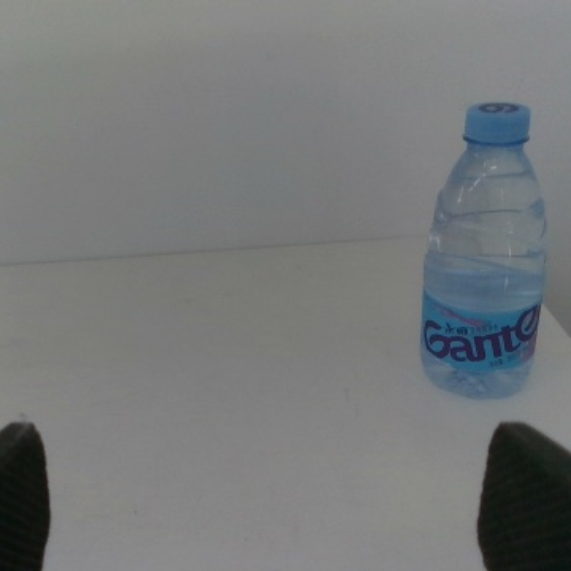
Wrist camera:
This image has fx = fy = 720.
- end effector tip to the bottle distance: 295 mm
